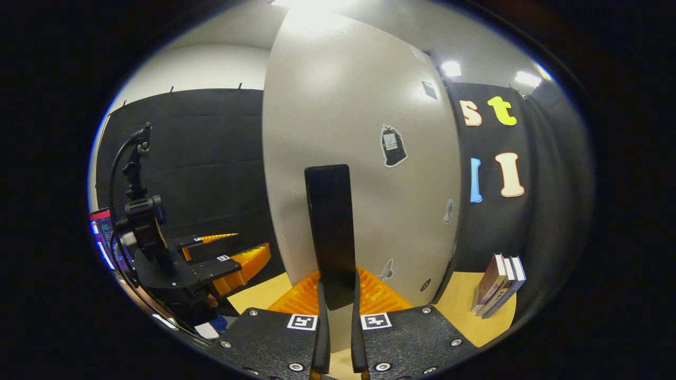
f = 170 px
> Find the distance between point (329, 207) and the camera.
The depth is 4.4 in.
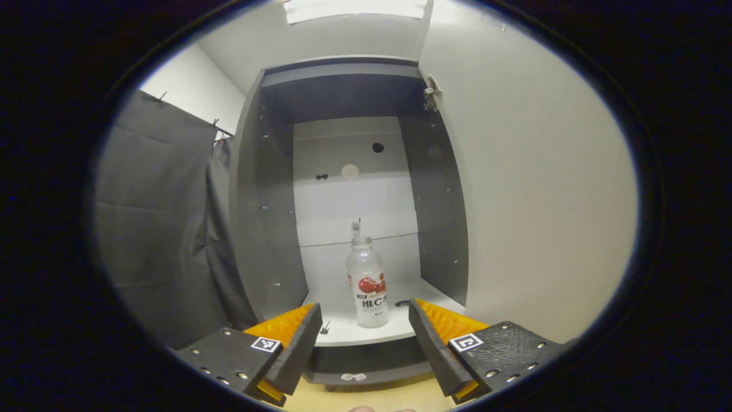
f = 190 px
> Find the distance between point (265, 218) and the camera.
The depth is 12.8 in.
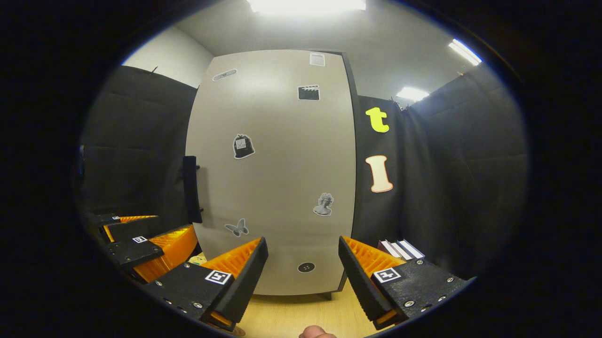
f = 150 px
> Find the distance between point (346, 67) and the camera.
The depth is 11.3 in.
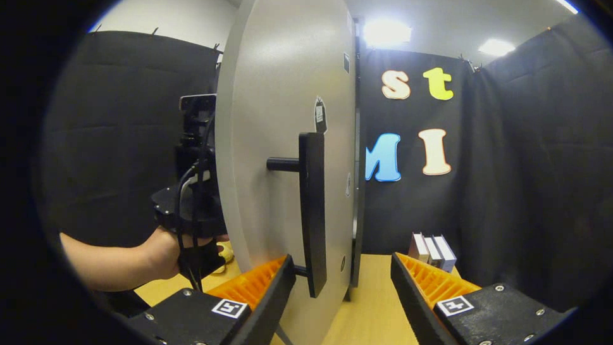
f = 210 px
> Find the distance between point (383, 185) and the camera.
The depth is 38.2 in.
